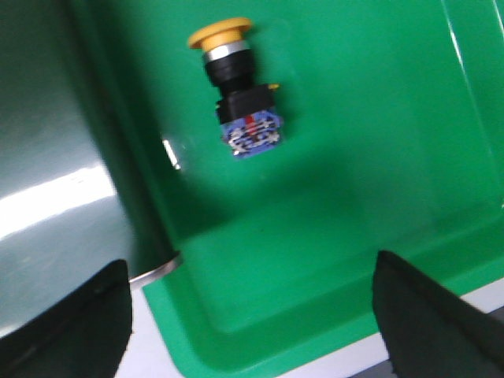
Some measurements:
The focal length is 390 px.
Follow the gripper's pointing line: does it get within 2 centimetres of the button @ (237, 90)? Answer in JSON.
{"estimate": false}
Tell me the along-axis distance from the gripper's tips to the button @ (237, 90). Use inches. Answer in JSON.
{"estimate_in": 5.1}
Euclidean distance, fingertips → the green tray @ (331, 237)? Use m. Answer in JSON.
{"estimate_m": 0.156}
